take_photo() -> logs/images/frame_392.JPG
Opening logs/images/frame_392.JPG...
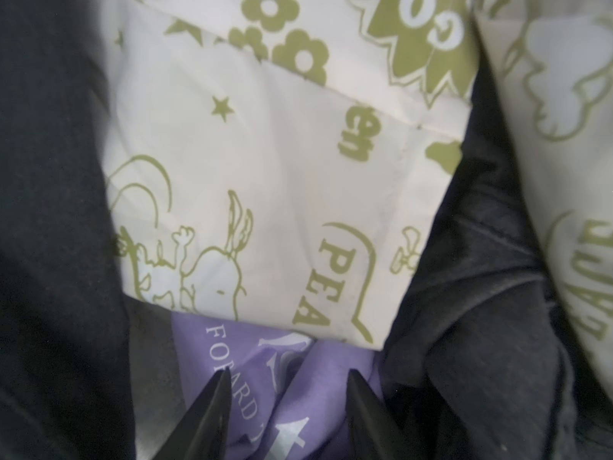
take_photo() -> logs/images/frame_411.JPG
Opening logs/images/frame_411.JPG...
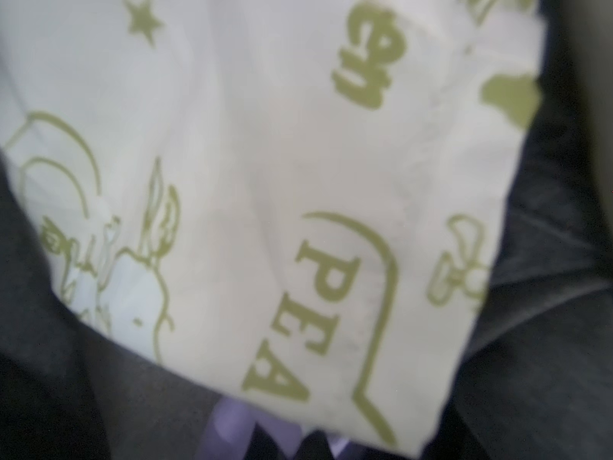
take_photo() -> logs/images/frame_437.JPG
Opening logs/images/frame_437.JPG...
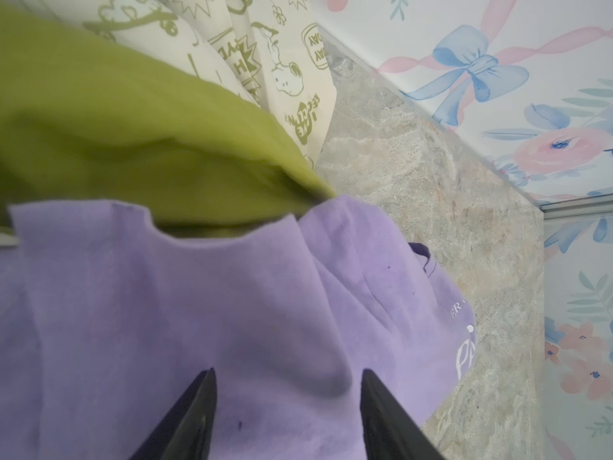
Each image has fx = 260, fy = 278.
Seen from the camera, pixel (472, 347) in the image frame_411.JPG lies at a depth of 7.3 cm.
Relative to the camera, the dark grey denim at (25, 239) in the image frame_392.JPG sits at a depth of 8.2 cm.
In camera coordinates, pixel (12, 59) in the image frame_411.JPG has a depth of 5.1 cm.
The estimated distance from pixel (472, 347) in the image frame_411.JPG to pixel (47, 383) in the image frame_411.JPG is 13.3 cm.
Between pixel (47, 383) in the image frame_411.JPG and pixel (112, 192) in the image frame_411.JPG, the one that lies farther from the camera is pixel (47, 383) in the image frame_411.JPG.
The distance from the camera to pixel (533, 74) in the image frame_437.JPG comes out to 37.0 cm.
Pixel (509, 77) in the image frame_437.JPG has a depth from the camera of 37.8 cm.
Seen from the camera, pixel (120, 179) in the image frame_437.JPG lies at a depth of 9.9 cm.
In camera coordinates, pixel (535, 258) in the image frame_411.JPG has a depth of 7.0 cm.
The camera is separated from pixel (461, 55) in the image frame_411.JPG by 5.0 cm.
